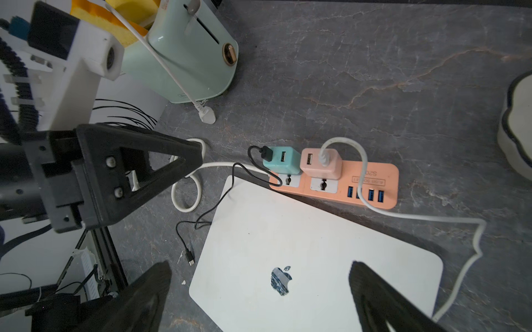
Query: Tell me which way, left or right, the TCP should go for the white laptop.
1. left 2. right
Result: 2
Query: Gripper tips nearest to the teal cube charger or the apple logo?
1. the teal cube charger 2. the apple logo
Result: 1
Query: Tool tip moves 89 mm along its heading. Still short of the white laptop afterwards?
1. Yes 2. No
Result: 1
